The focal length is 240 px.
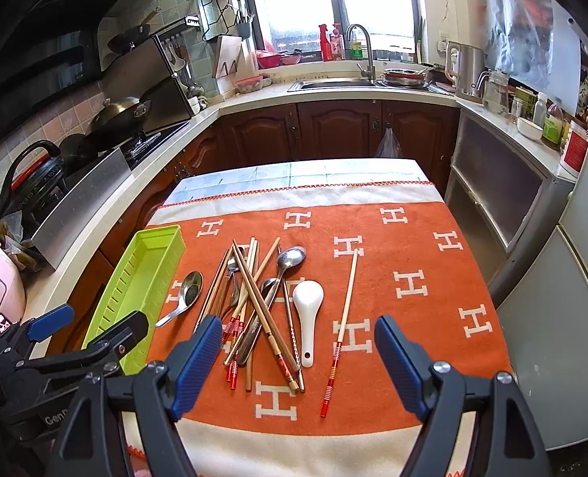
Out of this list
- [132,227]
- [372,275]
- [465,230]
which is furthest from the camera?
[465,230]

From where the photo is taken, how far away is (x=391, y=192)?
460 millimetres

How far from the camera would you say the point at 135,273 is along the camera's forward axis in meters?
0.399

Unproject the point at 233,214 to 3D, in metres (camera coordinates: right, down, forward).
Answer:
(-0.123, -0.050, 0.479)

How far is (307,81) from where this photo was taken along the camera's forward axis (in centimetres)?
121.4

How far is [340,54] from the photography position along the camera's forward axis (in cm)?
116.6

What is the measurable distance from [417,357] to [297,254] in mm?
294

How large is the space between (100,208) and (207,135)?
583 mm

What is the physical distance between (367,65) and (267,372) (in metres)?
1.514

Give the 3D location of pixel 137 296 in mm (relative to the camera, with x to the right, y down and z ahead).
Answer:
(-281, 100, 356)

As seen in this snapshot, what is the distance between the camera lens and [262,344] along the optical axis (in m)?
0.276

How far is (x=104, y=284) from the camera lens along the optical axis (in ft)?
1.377

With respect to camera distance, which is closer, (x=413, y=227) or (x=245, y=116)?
(x=413, y=227)

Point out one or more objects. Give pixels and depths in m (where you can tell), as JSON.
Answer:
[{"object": "lone chopstick", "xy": [344, 321], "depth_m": 0.279}, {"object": "orange cloth", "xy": [396, 242], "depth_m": 0.364}, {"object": "sink", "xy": [337, 84]}, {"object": "short steel spoon", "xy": [187, 293], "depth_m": 0.342}, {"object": "white ceramic spoon", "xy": [308, 309], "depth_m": 0.285}, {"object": "lime-green utensil tray", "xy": [148, 273], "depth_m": 0.393}]

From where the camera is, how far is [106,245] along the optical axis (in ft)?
1.422

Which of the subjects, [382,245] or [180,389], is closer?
[180,389]

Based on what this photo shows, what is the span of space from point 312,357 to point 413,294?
0.159 metres

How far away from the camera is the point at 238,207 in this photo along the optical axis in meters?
0.495
